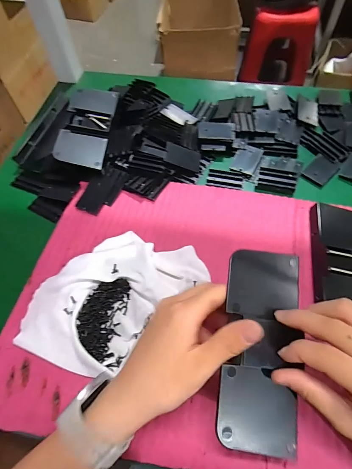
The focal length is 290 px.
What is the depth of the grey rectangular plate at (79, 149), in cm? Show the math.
Edges: (54, 143), (104, 155)
Physical size ≈ 7.6 cm
Size in the image = √((104 − 54)² + (155 − 143)²) = 51 px
Depth = focal length × physical size ÷ size in the image = 290 × 7.6 ÷ 51 = 43.2 cm
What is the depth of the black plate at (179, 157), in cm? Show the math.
Edges: (165, 151), (200, 163)
Physical size ≈ 5.6 cm
Size in the image = √((200 − 165)² + (163 − 151)²) = 37 px
Depth = focal length × physical size ÷ size in the image = 290 × 5.6 ÷ 37 = 43.9 cm
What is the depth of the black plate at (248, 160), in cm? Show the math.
Edges: (251, 146), (241, 173)
Physical size ≈ 4.4 cm
Size in the image = √((251 − 241)² + (173 − 146)²) = 29 px
Depth = focal length × physical size ÷ size in the image = 290 × 4.4 ÷ 29 = 44.0 cm
